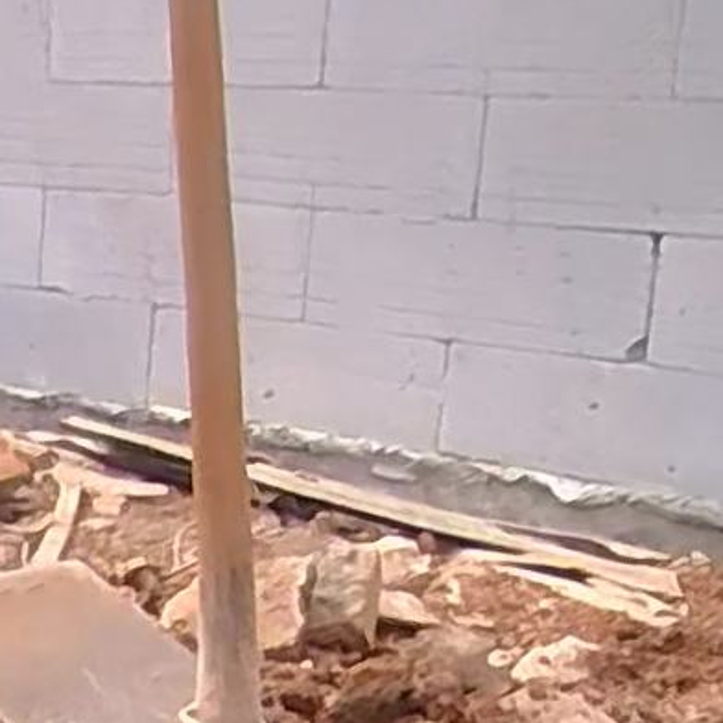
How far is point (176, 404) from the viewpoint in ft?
8.056

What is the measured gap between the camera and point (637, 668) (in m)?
1.242

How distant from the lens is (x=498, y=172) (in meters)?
2.275

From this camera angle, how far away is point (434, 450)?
225.3 cm

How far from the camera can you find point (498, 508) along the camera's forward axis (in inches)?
84.67

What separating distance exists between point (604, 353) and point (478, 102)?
53.2 cm

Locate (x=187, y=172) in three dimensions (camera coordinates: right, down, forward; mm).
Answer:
(-115, -124, 784)

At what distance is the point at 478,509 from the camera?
2.175 m

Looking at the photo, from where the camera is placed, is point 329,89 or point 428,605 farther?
point 329,89

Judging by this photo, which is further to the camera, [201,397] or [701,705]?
[701,705]

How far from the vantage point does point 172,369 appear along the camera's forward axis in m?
2.489

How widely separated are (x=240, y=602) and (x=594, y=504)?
1.451m

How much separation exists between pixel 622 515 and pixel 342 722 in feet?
4.410

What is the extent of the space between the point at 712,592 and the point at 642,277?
79.3 cm

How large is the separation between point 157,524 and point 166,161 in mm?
1141

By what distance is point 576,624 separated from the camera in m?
1.325

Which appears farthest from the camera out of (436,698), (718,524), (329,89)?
(329,89)

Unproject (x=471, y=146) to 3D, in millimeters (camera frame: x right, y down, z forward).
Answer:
(207, -406, 2282)

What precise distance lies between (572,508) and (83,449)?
2.841ft

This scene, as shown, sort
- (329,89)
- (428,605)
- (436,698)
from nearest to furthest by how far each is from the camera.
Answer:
(436,698) → (428,605) → (329,89)

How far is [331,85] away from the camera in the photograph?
7.939 feet

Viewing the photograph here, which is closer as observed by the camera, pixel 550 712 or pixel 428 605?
pixel 550 712

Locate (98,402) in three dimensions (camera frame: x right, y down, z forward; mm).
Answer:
(-578, 92, 2592)
